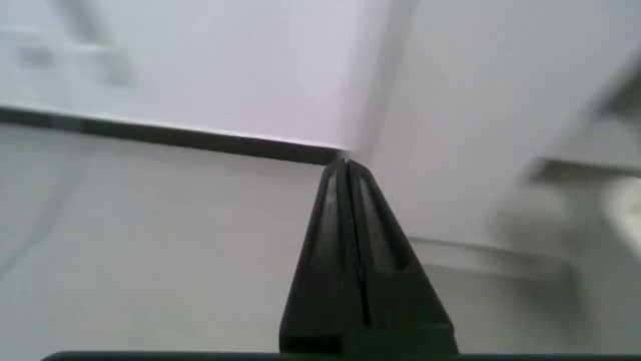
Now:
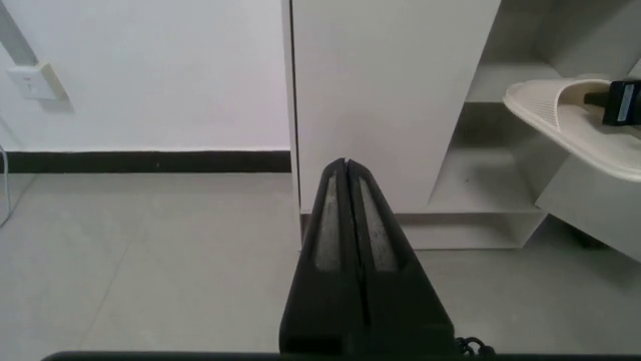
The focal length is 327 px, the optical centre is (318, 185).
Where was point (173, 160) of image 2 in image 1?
[227, 143]
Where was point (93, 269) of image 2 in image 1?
[155, 240]
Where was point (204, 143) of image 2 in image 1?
[258, 132]
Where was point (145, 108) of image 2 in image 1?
[207, 96]
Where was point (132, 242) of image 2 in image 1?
[188, 218]
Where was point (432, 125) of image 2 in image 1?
[487, 187]
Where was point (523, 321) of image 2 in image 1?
[523, 344]
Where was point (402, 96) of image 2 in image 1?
[466, 164]
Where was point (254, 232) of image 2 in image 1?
[297, 224]
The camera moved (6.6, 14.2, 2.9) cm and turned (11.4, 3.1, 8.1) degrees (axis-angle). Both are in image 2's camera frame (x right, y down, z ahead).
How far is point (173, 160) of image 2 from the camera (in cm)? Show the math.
Same point in image 1: (227, 143)
Lens distortion: small
With the camera's turn undone = (227, 143) rotated by (-11.4, -3.1, -8.1) degrees = (207, 223)
Parallax in y = 223 - 160 = 63 px
Pixels from centre = 223 - 185 = 38 px
Depth = (focal length * move down - pixels from centre * move ahead) / parallax = (327 * 14.2 - 38 * 2.9) / 63 = (4643.4 - 110.2) / 63 = 4533.2 / 63 = 72.0 cm
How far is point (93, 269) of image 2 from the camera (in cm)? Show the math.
Same point in image 1: (155, 240)
Lens distortion: small
With the camera's turn undone = (155, 240) rotated by (-11.4, -3.1, -8.1) degrees = (136, 339)
Parallax in y = 339 - 269 = 70 px
Pixels from centre = 339 - 185 = 154 px
Depth = (focal length * move down - pixels from centre * move ahead) / parallax = (327 * 14.2 - 154 * 2.9) / 70 = (4643.4 - 446.6) / 70 = 4196.8 / 70 = 60.0 cm
